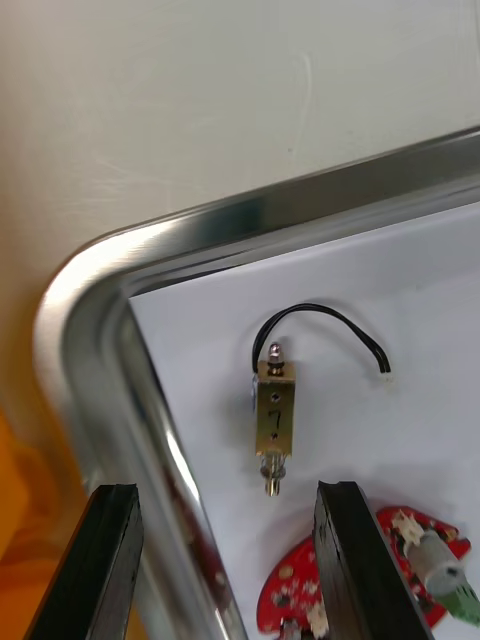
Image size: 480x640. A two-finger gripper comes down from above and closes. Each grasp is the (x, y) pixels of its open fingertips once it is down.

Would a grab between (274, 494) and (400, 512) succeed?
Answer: No

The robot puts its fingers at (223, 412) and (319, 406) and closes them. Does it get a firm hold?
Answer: Yes

